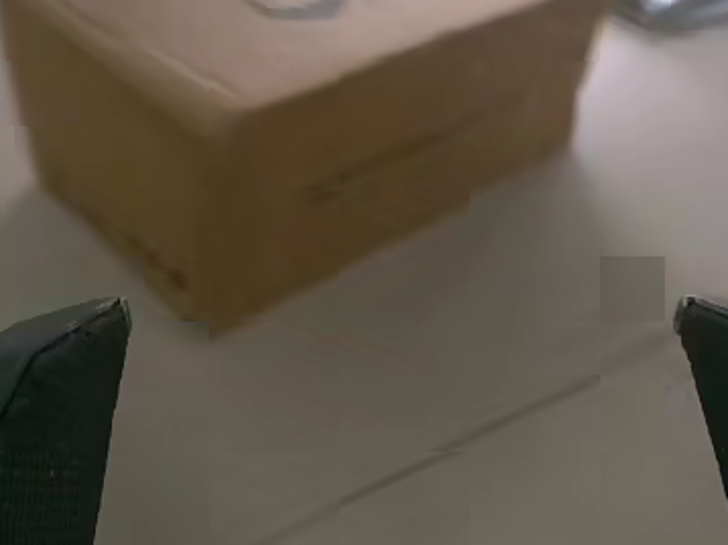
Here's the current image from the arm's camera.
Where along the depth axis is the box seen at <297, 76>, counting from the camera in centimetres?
Close to 24.4 cm.
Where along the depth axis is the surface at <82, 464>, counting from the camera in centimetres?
Close to 8.1 cm.
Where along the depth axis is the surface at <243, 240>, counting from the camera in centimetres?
Close to 25.7 cm.
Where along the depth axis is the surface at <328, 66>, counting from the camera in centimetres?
Close to 25.0 cm.
